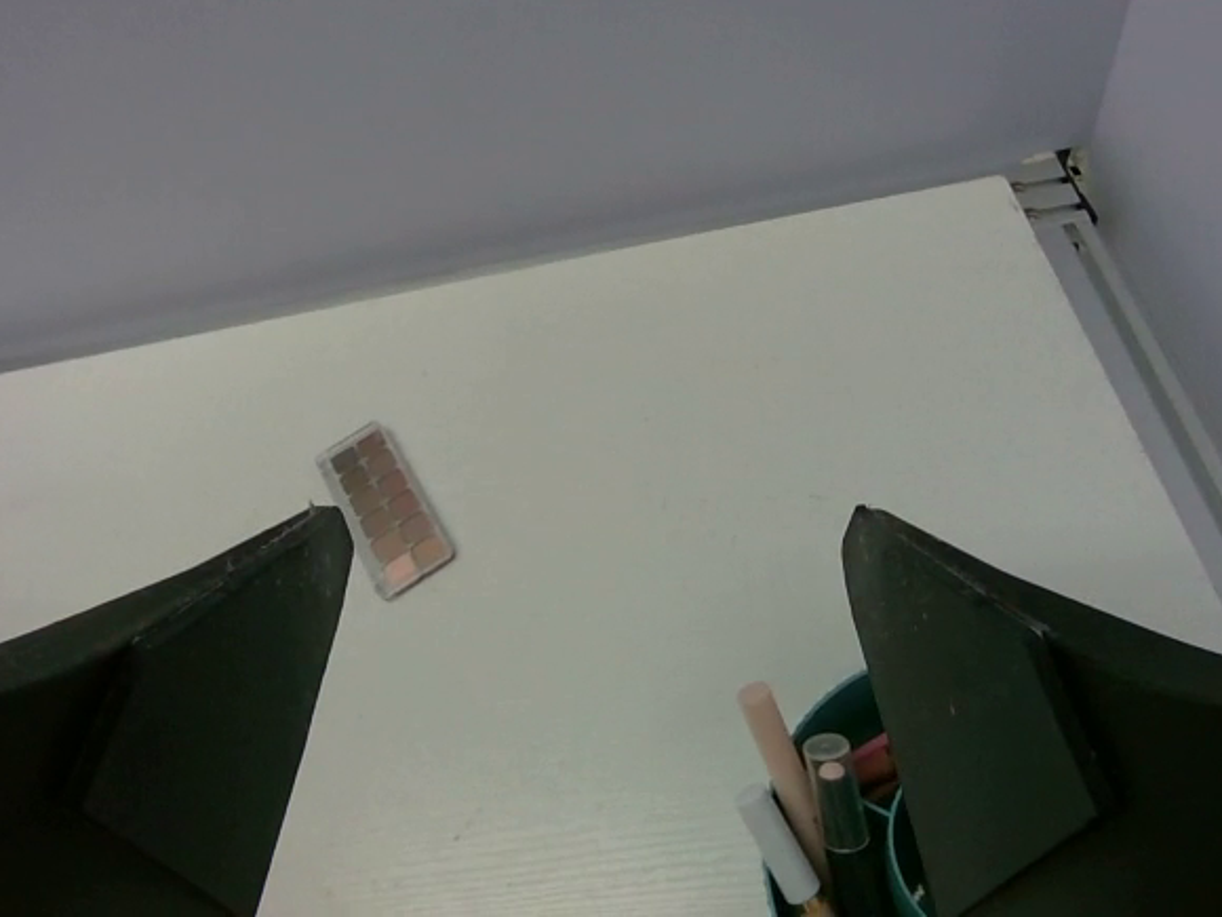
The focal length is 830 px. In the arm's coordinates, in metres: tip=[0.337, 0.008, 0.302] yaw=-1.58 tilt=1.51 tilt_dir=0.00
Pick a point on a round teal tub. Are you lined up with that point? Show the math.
Round teal tub: at (845, 696)
Spot straight below the gripper: (750, 840)
Gap right in the image ≈ 0.050 m
Gap up in the image ≈ 0.034 m
Image right, in the arm's axes = (cos(yaw), sin(yaw)) = (cos(-1.58), sin(-1.58)) = (-0.009, -1.000)
Image up, in the arm's axes = (-sin(yaw), cos(yaw)) = (1.000, -0.009)
Move = gap right · image right + gap up · image up = 0.050 · (-0.009, -1.000) + 0.034 · (1.000, -0.009) = (0.034, -0.050) m
Target = tip + move = (0.337, 0.008) + (0.034, -0.050) = (0.371, -0.042) m
Length of the move = √(0.034² + (-0.050)²) = 0.060 m
Lined up (within 0.02 m)? 0.060 ≥ 0.02, so no
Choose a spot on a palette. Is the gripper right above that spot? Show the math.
Palette: at (384, 513)
Spot straight below the gripper: (750, 840)
Gap right in the image ≈ -0.216 m
Gap up in the image ≈ 0.203 m
Image right, in the arm's axes = (cos(yaw), sin(yaw)) = (cos(-1.58), sin(-1.58)) = (-0.009, -1.000)
Image up, in the arm's axes = (-sin(yaw), cos(yaw)) = (1.000, -0.009)
Move = gap right · image right + gap up · image up = -0.216 · (-0.009, -1.000) + 0.203 · (1.000, -0.009) = (0.205, 0.214) m
Target = tip + move = (0.337, 0.008) + (0.205, 0.214) = (0.542, 0.222) m
Length of the move = √(0.205² + 0.214²) = 0.296 m
Lined up (within 0.02 m)? 0.296 ≥ 0.02, so no
